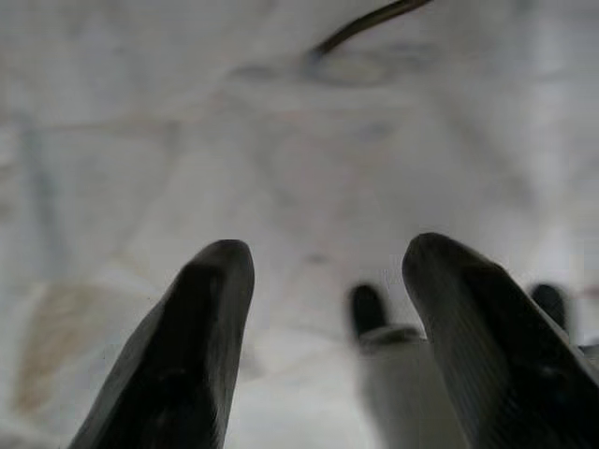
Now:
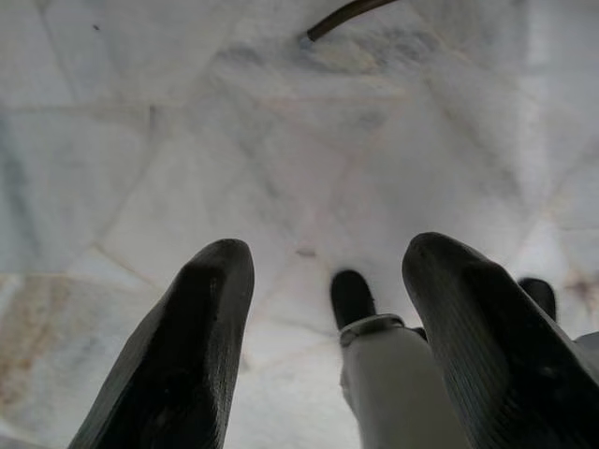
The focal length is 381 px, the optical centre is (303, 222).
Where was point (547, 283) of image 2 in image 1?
[560, 289]
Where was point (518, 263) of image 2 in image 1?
[529, 269]
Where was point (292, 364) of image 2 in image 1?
[305, 370]
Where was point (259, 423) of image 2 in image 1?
[273, 429]
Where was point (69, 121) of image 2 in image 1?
[93, 136]
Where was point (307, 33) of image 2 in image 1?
[317, 48]
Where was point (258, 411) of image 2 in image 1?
[272, 417]
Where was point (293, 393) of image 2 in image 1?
[306, 399]
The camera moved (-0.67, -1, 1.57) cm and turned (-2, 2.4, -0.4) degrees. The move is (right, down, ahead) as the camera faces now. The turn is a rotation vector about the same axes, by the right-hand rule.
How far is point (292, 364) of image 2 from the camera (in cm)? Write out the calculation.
Match in image 1: (305, 370)
Lens distortion: small
Corrected for the turn = (305, 370) rotated by (2, -2.4, 0.4) degrees = (288, 355)
Shift in y = 355 - 364 = -9 px, too small to triangulate
Depth by eye ≈ 66.1 cm
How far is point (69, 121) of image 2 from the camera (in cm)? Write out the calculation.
Match in image 1: (93, 136)
Lens distortion: small
Corrected for the turn = (93, 136) rotated by (2, -2.4, 0.4) degrees = (70, 118)
Shift in y = 118 - 121 = -3 px, too small to triangulate
Depth by eye ≈ 76.8 cm
